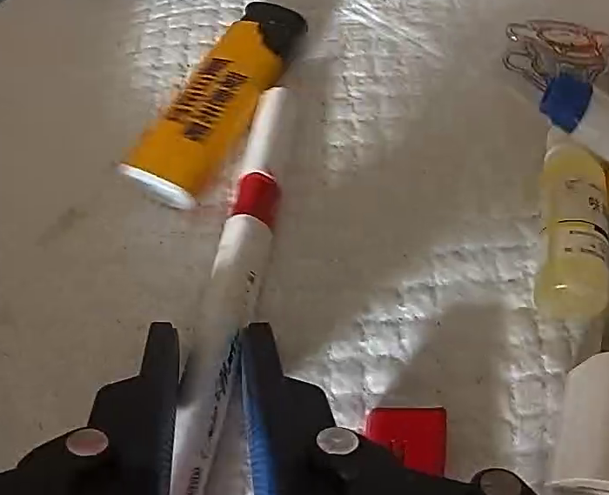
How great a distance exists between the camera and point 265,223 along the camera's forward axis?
0.455ft

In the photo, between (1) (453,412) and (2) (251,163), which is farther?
(2) (251,163)

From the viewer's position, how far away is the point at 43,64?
177 mm

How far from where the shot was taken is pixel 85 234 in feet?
0.471

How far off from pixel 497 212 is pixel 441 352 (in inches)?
1.72

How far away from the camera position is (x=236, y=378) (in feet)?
0.407

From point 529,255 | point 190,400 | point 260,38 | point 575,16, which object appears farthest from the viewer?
point 575,16

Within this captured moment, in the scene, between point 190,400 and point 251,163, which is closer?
point 190,400

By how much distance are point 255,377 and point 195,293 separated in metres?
0.042

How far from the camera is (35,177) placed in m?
0.153

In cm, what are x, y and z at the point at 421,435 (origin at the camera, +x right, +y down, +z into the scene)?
(2.6, 4.0, 10.8)

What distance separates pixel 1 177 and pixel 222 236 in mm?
80

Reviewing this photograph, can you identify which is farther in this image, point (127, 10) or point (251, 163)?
point (127, 10)

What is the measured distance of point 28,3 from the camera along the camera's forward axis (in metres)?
0.196

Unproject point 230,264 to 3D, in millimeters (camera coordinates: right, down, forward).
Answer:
(-18, 4, 132)

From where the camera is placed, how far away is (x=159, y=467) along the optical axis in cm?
7.6

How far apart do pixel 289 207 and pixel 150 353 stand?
0.059 metres

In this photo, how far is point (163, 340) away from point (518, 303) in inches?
3.50

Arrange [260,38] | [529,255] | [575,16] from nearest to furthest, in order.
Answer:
[529,255] → [260,38] → [575,16]

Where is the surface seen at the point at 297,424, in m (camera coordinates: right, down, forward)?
(0.000, 0.030, 0.088)

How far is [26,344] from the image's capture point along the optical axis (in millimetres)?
129

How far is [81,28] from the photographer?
0.185m

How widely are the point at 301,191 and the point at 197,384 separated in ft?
0.198
